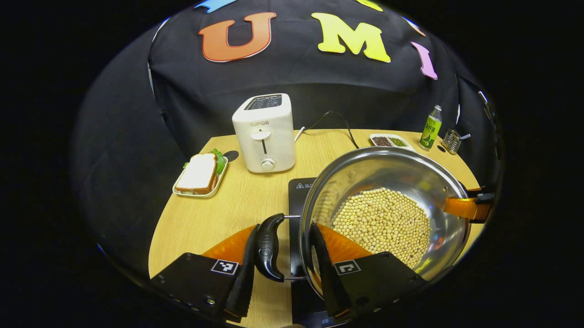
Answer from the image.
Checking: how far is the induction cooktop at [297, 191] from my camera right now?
23.9 cm

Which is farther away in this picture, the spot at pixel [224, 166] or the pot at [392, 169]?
The spot at pixel [224, 166]

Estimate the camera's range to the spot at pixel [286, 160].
31.5 cm

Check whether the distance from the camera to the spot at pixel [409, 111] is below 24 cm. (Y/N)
N

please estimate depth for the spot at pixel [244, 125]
24.0 cm

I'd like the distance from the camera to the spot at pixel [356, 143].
42.4 cm

